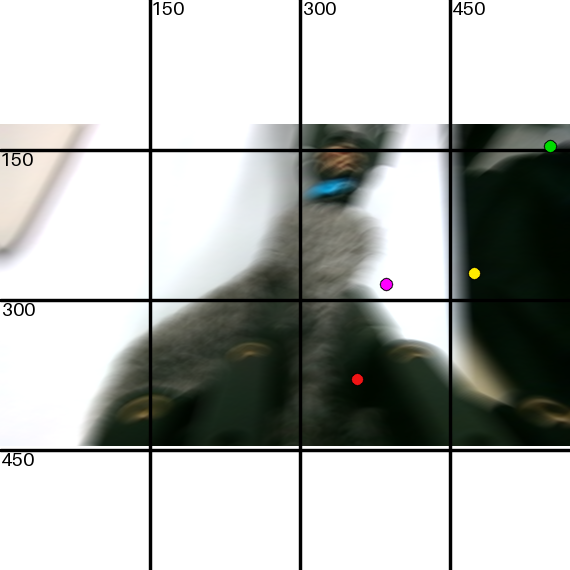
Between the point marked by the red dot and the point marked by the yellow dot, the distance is 0.270 m.
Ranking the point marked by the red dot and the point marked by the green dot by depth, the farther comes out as the point marked by the green dot.
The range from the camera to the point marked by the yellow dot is 0.286 m.
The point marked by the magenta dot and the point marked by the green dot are 1.279 m apart.
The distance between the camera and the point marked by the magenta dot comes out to 0.203 m.
